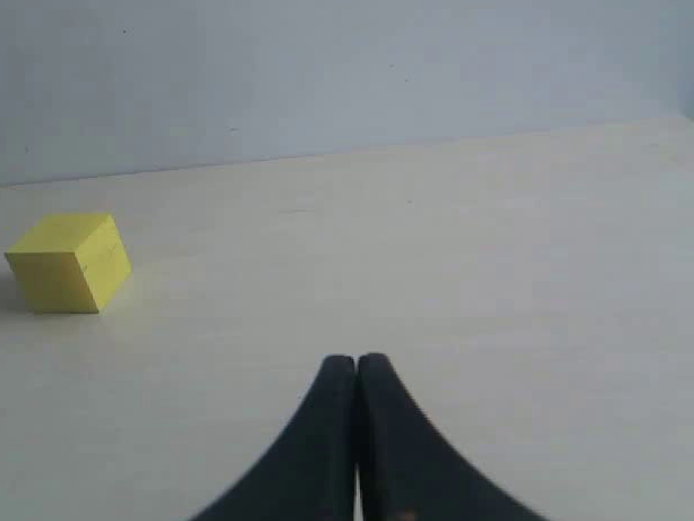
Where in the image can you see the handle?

no handle in this image

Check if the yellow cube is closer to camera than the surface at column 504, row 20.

yep

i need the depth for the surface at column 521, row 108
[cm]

66.5

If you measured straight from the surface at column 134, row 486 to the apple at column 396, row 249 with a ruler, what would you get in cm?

no apple in view

